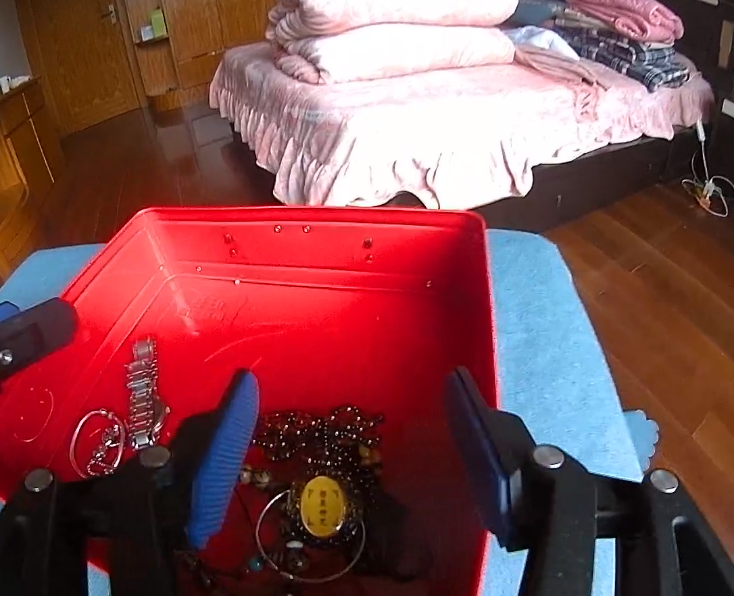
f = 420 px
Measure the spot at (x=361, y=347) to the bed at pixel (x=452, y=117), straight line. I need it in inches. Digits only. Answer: 29.0
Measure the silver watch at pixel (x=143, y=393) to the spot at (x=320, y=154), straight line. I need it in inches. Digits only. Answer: 28.9
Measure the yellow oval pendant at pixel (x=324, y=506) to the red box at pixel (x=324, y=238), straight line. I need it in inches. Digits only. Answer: 6.6
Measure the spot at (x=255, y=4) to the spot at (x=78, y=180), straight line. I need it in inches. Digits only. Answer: 73.9
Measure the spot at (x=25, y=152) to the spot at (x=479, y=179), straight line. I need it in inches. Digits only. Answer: 78.0
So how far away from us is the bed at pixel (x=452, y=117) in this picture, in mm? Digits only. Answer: 833
